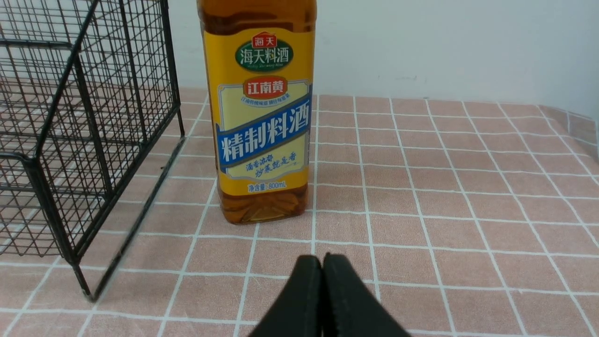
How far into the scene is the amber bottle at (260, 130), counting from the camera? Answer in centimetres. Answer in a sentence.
The estimated depth of the amber bottle at (260, 130) from the camera is 36.3 centimeters.

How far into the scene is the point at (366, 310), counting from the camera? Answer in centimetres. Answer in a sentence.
The estimated depth of the point at (366, 310) from the camera is 8.4 centimeters.

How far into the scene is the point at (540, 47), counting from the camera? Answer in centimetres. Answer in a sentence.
The estimated depth of the point at (540, 47) from the camera is 64.5 centimeters.

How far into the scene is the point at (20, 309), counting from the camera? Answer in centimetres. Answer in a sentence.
The estimated depth of the point at (20, 309) from the camera is 34.1 centimeters.

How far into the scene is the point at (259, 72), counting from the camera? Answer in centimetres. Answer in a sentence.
The estimated depth of the point at (259, 72) from the camera is 33.1 centimeters.

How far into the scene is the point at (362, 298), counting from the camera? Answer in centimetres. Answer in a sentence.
The estimated depth of the point at (362, 298) from the camera is 8.9 centimeters.

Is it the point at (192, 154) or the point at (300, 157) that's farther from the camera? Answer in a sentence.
Of the pair the point at (192, 154) and the point at (300, 157), the one farther out is the point at (192, 154).

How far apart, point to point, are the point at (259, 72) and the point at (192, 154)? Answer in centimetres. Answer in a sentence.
The Euclidean distance from the point at (259, 72) to the point at (192, 154) measures 24.5 centimeters.

